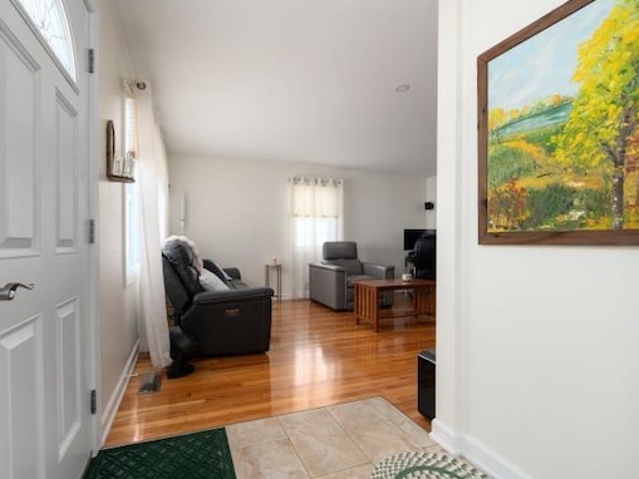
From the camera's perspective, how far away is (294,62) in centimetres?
245

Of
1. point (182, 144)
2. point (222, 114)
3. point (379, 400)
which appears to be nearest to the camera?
point (379, 400)

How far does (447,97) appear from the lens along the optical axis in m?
1.59

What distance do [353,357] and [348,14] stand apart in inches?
99.3

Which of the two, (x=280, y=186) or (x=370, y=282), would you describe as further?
(x=280, y=186)

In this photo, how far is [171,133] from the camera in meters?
3.95

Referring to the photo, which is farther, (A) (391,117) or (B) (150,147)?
(A) (391,117)

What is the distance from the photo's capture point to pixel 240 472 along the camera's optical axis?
4.36 feet

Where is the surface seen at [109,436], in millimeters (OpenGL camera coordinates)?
(-1068, -1004, -1527)

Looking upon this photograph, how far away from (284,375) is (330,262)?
10.0 ft

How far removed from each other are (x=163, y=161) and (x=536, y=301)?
3889mm

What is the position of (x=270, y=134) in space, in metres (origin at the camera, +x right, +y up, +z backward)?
(-0.65, 1.35, -4.06)

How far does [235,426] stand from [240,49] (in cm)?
247

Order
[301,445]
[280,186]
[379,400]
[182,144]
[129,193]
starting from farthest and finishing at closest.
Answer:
[280,186] > [182,144] > [129,193] > [379,400] > [301,445]

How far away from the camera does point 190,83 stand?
2739mm

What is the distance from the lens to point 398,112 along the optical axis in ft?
11.3

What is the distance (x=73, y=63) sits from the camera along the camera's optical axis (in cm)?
119

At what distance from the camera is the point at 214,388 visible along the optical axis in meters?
2.08

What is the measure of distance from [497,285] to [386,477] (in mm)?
942

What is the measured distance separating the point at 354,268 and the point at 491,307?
383 centimetres

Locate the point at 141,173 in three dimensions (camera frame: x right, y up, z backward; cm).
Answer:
(-134, 49, -229)

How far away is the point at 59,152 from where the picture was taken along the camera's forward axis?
1.03m

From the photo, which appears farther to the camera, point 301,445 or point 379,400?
point 379,400
